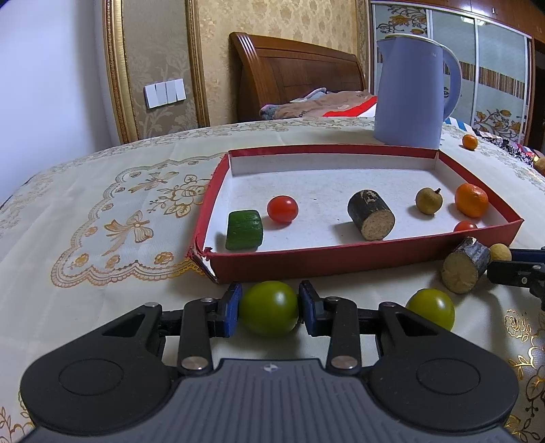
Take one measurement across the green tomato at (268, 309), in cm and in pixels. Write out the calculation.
Physical size ≈ 3.1 cm
Opposite edges: (268, 280), (268, 337)
Size in the image = 337 - 280 = 57 px
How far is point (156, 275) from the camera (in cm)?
19.0
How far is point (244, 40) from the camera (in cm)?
99.3
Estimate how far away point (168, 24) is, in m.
0.69
